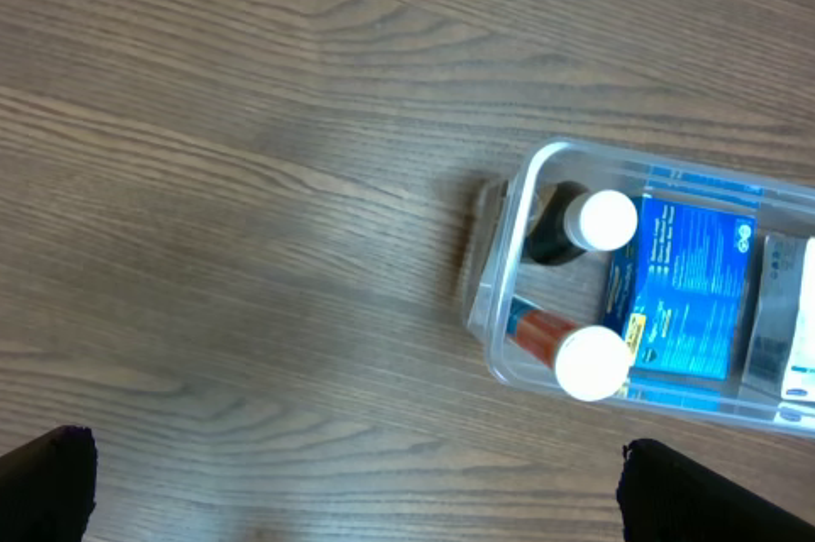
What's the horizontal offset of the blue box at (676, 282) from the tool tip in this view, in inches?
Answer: Right by 8.1 inches.
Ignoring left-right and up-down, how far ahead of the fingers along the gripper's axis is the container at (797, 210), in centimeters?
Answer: 23.3 centimeters.
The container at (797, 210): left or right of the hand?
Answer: Right.
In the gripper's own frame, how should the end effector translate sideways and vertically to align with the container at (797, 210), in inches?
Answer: Right by 10.3 inches and down by 1.6 inches.
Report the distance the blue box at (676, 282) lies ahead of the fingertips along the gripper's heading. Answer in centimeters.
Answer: 24.1 centimeters.
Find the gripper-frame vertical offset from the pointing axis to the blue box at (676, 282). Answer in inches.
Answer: Down by 3.7 inches.
